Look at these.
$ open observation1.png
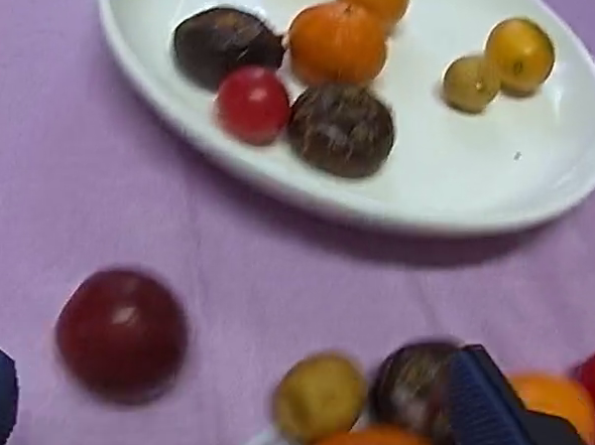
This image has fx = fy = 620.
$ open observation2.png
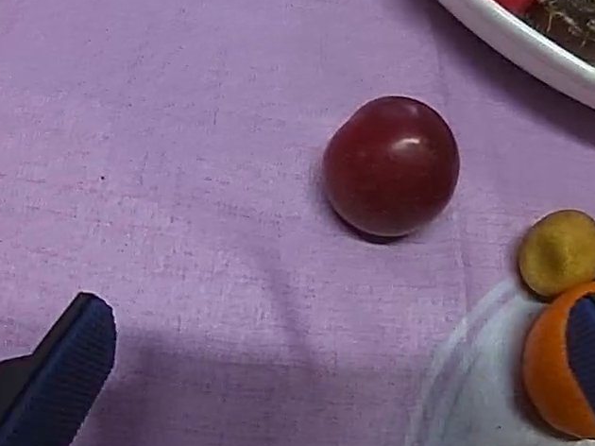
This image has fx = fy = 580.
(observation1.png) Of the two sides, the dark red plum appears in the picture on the left.
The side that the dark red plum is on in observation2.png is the right.
